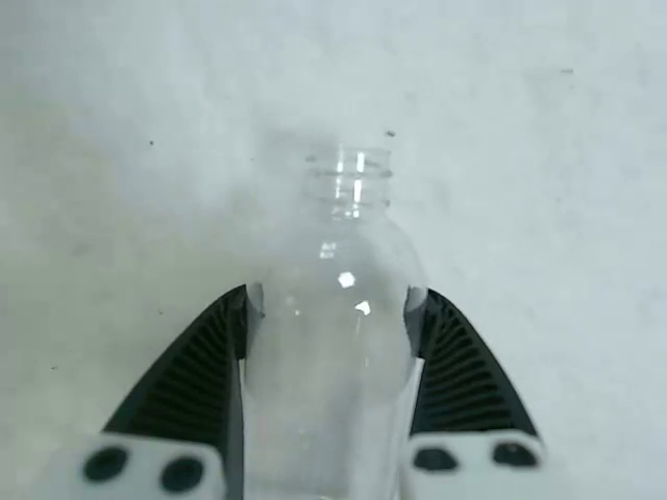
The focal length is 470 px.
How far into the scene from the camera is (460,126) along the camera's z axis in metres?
0.13

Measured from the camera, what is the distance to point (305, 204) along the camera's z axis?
12.8 cm

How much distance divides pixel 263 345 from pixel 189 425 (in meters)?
0.05

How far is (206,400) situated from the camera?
3.61 inches

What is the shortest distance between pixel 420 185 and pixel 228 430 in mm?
79

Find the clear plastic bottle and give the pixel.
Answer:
(350,203)

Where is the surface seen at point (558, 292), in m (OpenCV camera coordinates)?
(0.067, 0.014, 0.137)

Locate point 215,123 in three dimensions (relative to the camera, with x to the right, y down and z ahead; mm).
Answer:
(-30, -32, 126)

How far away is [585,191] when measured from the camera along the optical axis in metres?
0.13

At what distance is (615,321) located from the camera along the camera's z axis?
140 mm

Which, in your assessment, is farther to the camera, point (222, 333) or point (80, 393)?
point (80, 393)

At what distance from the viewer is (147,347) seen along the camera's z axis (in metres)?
0.14

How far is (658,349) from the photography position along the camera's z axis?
0.14 metres

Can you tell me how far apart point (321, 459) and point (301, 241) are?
0.221 ft

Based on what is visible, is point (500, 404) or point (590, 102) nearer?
point (500, 404)

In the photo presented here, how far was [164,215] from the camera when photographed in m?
0.13

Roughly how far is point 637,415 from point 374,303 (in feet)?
0.30
